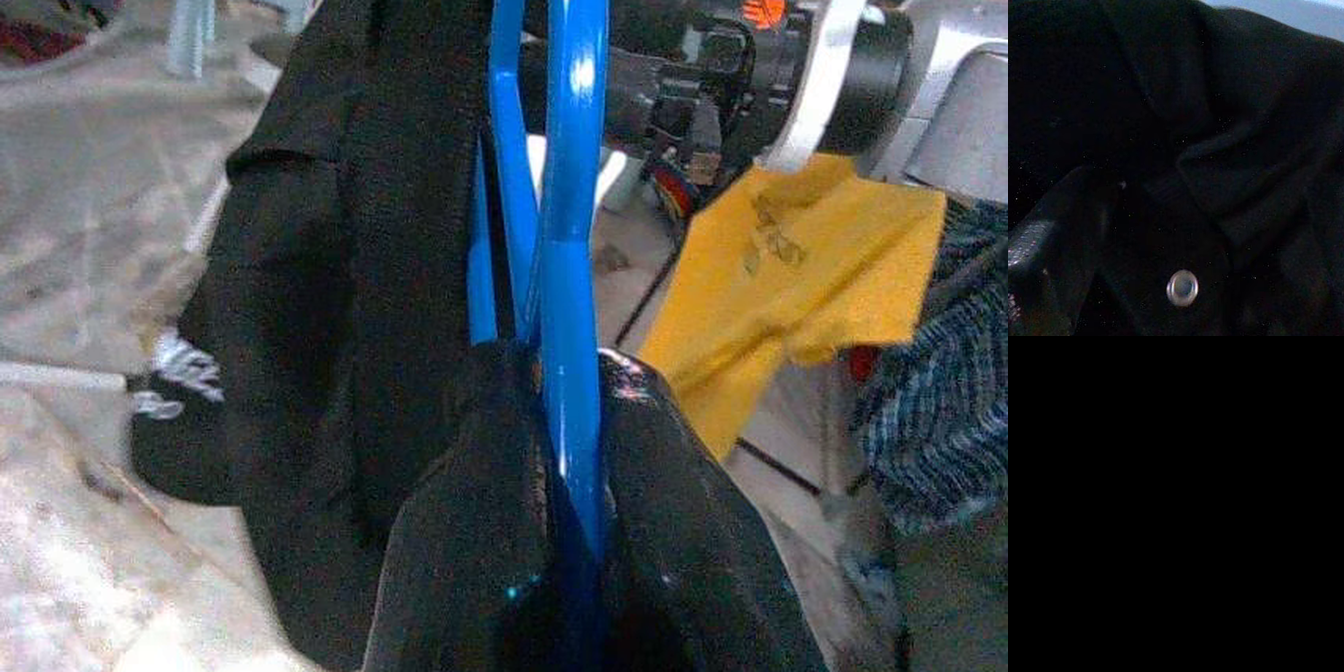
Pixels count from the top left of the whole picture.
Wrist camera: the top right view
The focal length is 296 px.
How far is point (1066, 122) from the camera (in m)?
0.083
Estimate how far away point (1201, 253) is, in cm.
10.3
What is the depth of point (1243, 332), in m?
0.102
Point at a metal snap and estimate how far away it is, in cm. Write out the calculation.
Location: (1181, 285)
Edges: (1182, 270), (1182, 307)
Size in the image = 307 - 270 = 37 px
Real size ≈ 1.2 cm
Depth = focal length × real size / size in the image = 296 × 1.2 / 37 = 9.6 cm
